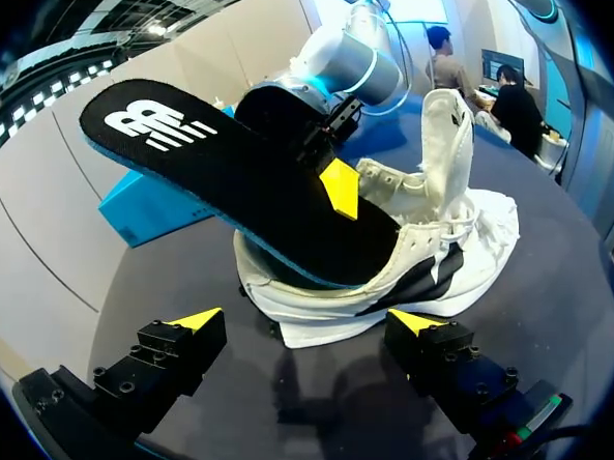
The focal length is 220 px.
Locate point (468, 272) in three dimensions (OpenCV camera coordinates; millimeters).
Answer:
(138, 37, 147)

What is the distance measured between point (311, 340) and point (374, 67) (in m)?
0.378

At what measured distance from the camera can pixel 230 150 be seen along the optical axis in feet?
0.330

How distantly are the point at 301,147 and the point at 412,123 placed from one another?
416mm

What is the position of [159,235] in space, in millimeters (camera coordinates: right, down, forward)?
(-323, 12, 404)

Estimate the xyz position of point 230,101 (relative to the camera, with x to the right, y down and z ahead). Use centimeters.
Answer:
(-86.2, -145.2, 205.3)

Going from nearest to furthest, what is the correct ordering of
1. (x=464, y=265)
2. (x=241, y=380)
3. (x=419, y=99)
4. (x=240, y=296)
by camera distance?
1. (x=464, y=265)
2. (x=241, y=380)
3. (x=240, y=296)
4. (x=419, y=99)

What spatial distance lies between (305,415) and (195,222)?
37.8 cm

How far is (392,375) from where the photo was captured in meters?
0.145

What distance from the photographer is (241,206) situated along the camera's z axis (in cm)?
9.2

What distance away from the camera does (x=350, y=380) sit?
153mm

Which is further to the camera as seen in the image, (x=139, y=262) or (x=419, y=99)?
(x=419, y=99)

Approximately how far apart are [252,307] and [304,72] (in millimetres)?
340

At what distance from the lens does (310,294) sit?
142 millimetres

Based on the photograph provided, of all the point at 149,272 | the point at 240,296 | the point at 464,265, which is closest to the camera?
the point at 464,265

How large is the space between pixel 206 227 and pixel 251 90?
273 millimetres

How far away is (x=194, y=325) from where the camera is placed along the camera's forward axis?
0.078 metres

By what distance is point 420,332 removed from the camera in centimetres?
7.3

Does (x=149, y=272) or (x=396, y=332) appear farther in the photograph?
(x=149, y=272)

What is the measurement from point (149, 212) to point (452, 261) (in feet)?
1.595

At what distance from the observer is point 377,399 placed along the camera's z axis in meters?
0.134

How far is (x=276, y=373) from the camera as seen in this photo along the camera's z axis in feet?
0.567
